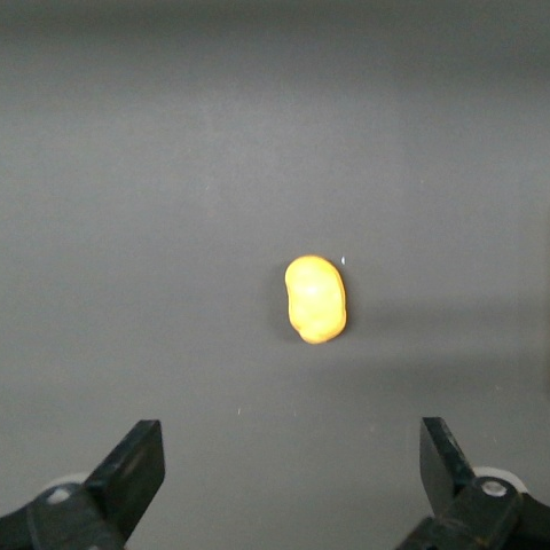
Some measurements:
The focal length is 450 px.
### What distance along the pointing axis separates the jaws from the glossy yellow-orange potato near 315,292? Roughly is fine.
about 0.30 m

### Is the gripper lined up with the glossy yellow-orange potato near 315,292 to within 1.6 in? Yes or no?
yes

